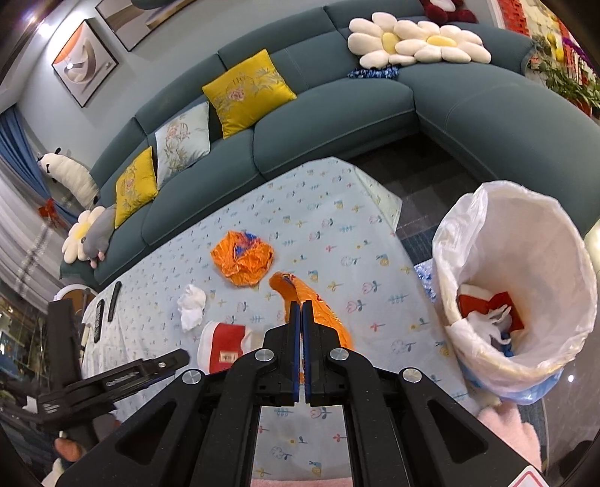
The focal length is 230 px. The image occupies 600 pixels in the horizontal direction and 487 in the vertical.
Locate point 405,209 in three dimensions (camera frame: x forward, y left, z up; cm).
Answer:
(85.7, -41.4, 17.2)

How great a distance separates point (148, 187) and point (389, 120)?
1303mm

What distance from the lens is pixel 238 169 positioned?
2.812 feet

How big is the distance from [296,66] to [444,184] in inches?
38.85

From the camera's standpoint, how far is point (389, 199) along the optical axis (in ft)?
1.739

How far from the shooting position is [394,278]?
0.268 m

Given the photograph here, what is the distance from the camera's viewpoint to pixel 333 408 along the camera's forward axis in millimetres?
210

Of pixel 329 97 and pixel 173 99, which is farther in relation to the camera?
pixel 173 99

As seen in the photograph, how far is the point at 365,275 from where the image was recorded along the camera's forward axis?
29.0cm

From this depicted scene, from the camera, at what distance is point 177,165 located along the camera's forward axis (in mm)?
1042

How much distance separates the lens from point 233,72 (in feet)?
3.059

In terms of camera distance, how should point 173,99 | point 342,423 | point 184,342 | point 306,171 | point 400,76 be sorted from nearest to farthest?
point 342,423 → point 184,342 → point 306,171 → point 400,76 → point 173,99

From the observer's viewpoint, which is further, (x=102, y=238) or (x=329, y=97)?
(x=102, y=238)

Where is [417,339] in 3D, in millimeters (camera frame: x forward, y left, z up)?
(216, -124, -93)

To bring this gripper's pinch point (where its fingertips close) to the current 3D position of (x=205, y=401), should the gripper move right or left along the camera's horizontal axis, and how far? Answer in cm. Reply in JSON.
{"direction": "left", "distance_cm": 3.4}

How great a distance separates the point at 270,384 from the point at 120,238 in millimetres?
1450

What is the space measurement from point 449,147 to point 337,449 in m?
0.880

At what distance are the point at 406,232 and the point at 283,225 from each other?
567 millimetres

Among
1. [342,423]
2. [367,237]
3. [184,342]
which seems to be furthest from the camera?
[184,342]

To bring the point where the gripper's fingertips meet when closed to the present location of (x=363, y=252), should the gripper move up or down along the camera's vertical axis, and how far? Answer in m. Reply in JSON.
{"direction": "up", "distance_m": 0.036}

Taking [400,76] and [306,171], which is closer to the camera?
[306,171]

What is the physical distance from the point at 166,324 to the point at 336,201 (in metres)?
0.410

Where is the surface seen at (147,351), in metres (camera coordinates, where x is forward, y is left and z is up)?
(0.382, 0.326, -0.212)

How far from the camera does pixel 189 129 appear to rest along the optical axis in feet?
3.313

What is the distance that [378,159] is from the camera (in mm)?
1070

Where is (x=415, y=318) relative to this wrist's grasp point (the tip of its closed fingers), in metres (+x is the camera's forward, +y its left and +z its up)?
(0.100, -0.125, -0.037)

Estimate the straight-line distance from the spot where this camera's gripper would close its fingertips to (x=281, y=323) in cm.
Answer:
18.3
